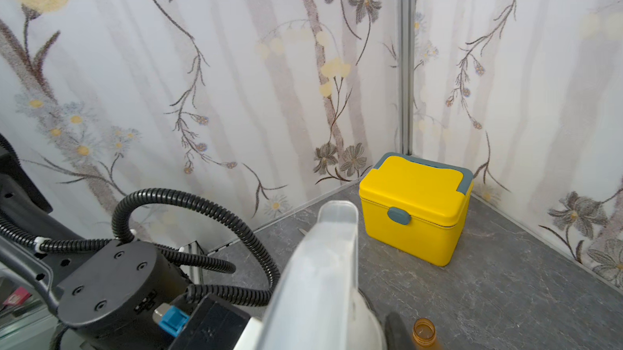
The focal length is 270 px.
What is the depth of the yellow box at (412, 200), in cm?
58.4
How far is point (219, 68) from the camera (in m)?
0.594
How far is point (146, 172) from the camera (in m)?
0.627
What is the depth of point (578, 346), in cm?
43.6
